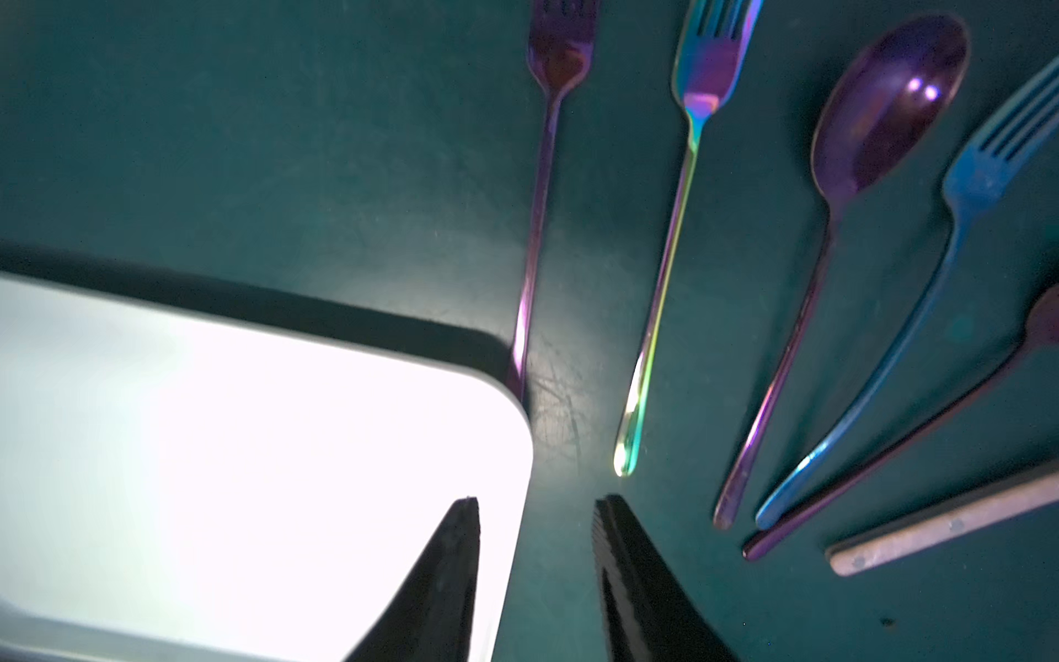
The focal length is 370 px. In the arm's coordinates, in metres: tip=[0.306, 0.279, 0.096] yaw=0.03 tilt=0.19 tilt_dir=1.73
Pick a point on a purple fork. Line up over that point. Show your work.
Purple fork: pixel (539, 219)
Spot straight below the gripper: (543, 389)
Gap right in the image: about -0.003 m
Gap up in the image: about 0.072 m
Image right, in the arm's axes = (cos(yaw), sin(yaw)) = (cos(0.03), sin(0.03)) = (1.000, 0.030)
Image up, in the arm's axes = (-sin(yaw), cos(yaw)) = (-0.030, 1.000)
Move = gap right * image right + gap up * image up = -0.003 * (1.000, 0.030) + 0.072 * (-0.030, 1.000) = (-0.005, 0.072) m
Goal = tip + move = (0.306, 0.279) + (-0.005, 0.072) = (0.301, 0.351) m
Distance to move = sqrt((-0.005)^2 + 0.072^2) = 0.072 m
Lined up before moving (within 0.02 m)? 0.072 >= 0.02, so no
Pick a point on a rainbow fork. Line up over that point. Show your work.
Rainbow fork: pixel (677, 230)
Spot straight below the gripper: (543, 389)
Gap right in the image: about 0.053 m
Gap up in the image: about 0.068 m
Image right, in the arm's axes = (cos(yaw), sin(yaw)) = (cos(0.03), sin(0.03)) = (1.000, 0.030)
Image up, in the arm's axes = (-sin(yaw), cos(yaw)) = (-0.030, 1.000)
Move = gap right * image right + gap up * image up = 0.053 * (1.000, 0.030) + 0.068 * (-0.030, 1.000) = (0.051, 0.070) m
Goal = tip + move = (0.306, 0.279) + (0.051, 0.070) = (0.357, 0.349) m
Distance to move = sqrt(0.051^2 + 0.070^2) = 0.087 m
Lined up before moving (within 0.02 m)? 0.087 >= 0.02, so no
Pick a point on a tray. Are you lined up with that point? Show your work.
Tray: pixel (230, 428)
Spot straight below the gripper: (543, 389)
Gap right in the image: about -0.154 m
Gap up in the image: about -0.021 m
Image right, in the arm's axes = (cos(yaw), sin(yaw)) = (cos(0.03), sin(0.03)) = (1.000, 0.030)
Image up, in the arm's axes = (-sin(yaw), cos(yaw)) = (-0.030, 1.000)
Move = gap right * image right + gap up * image up = -0.154 * (1.000, 0.030) + (-0.021) * (-0.030, 1.000) = (-0.153, -0.026) m
Goal = tip + move = (0.306, 0.279) + (-0.153, -0.026) = (0.153, 0.253) m
Distance to move = sqrt((-0.153)^2 + (-0.026)^2) = 0.155 m
Lined up (within 0.02 m)? 0.155 >= 0.02, so no
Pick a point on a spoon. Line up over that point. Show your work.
Spoon: pixel (889, 103)
Spot straight below the gripper: (543, 389)
Gap right in the image: about 0.112 m
Gap up in the image: about 0.108 m
Image right, in the arm's axes = (cos(yaw), sin(yaw)) = (cos(0.03), sin(0.03)) = (1.000, 0.030)
Image up, in the arm's axes = (-sin(yaw), cos(yaw)) = (-0.030, 1.000)
Move = gap right * image right + gap up * image up = 0.112 * (1.000, 0.030) + 0.108 * (-0.030, 1.000) = (0.109, 0.111) m
Goal = tip + move = (0.306, 0.279) + (0.109, 0.111) = (0.415, 0.390) m
Distance to move = sqrt(0.109^2 + 0.111^2) = 0.156 m
Lined up before moving (within 0.02 m)? 0.156 >= 0.02, so no
